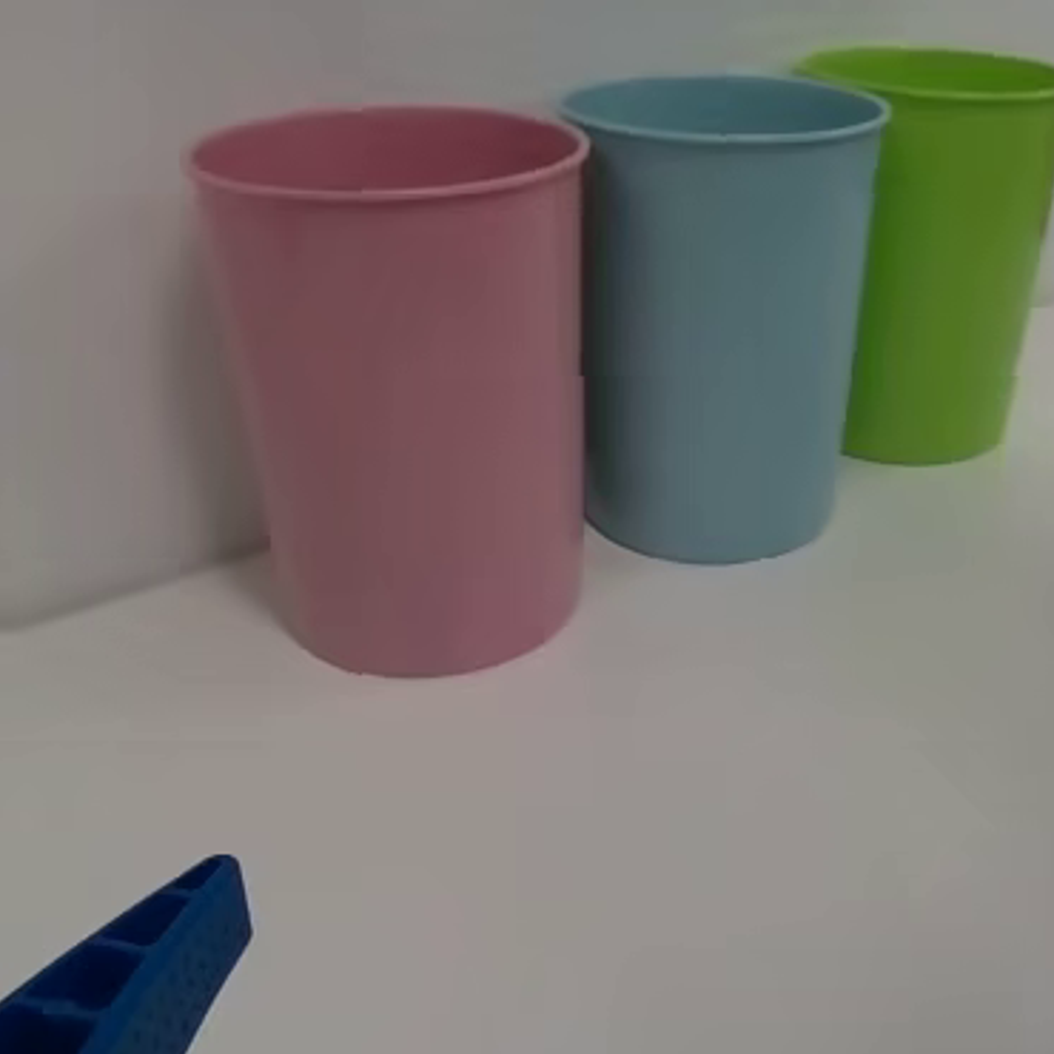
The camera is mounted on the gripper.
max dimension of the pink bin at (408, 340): 271 mm
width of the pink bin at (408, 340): 145 mm
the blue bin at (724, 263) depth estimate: 521 mm
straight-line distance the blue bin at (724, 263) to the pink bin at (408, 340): 161 mm
